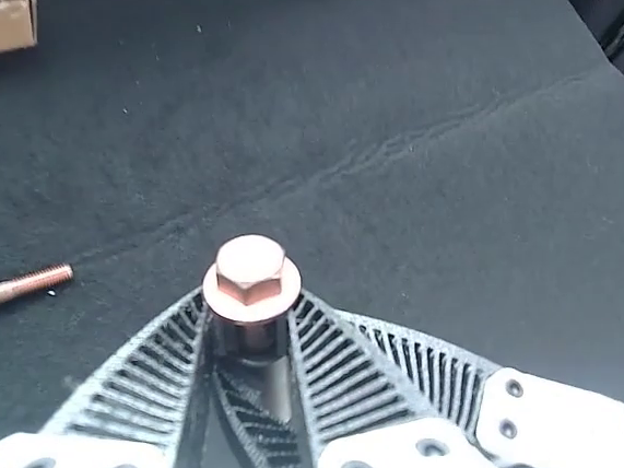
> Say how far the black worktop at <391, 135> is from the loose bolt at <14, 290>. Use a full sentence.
The Euclidean distance from the black worktop at <391, 135> to the loose bolt at <14, 290> measures 254 millimetres.
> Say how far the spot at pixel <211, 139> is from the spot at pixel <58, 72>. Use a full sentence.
The Euclidean distance from the spot at pixel <211, 139> to the spot at pixel <58, 72> measures 93 millimetres.
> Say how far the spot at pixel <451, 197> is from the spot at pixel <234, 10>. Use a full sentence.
The Euclidean distance from the spot at pixel <451, 197> to the spot at pixel <234, 10> measures 200 millimetres.
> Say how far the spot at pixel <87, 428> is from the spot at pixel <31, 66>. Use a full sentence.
The Euclidean distance from the spot at pixel <87, 428> to the spot at pixel <31, 66> measures 262 millimetres.
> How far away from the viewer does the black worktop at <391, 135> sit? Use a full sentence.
The estimated depth of the black worktop at <391, 135> from the camera is 357 millimetres.
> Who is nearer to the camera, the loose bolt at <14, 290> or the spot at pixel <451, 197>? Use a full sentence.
Between the spot at pixel <451, 197> and the loose bolt at <14, 290>, the nearer to the camera turns out to be the loose bolt at <14, 290>.
